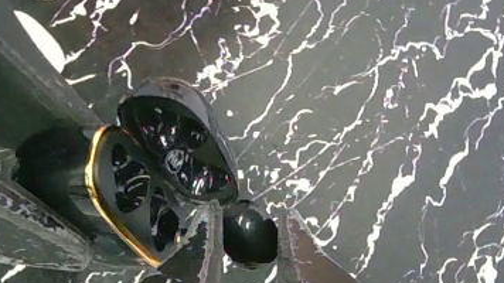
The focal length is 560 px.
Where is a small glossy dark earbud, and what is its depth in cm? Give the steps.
Location: (248, 231)
Edge pixels: (250, 203), (250, 263)
Span in pixels = 263 − 203 = 60 px
Actual span ≈ 1.6 cm
Distance = focal length × actual span / span in pixels = 560 × 1.6 / 60 = 14.9 cm
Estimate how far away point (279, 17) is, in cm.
47.7
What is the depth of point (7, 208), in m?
0.117
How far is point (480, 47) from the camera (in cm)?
57.7
